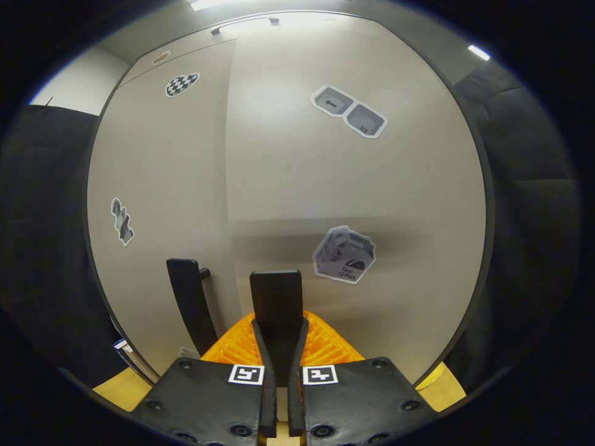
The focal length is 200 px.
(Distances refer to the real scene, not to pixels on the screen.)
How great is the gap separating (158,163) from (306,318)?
8.08 inches

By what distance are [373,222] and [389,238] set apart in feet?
0.064

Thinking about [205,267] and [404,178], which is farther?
[205,267]

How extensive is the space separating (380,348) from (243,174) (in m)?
0.227

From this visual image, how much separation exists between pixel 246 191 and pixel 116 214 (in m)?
0.178

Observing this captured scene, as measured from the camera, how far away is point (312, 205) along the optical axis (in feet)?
0.468

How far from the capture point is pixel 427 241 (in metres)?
0.140

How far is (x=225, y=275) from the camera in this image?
15.9 centimetres

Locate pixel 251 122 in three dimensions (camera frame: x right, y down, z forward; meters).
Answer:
(-0.036, -0.094, 0.141)

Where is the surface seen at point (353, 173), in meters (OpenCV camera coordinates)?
(0.042, -0.042, 0.140)

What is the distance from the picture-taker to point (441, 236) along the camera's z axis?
5.48 inches

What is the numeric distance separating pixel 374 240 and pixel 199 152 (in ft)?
0.558

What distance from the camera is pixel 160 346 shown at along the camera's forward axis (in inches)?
7.04

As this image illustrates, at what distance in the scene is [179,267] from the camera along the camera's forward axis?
0.412 feet

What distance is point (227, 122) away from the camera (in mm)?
142

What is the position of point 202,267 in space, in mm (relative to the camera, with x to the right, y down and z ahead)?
(-84, 45, 159)

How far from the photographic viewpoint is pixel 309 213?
0.469 ft

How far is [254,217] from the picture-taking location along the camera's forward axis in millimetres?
145

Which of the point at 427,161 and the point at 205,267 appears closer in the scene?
the point at 427,161

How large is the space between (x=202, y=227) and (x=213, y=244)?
0.019 meters
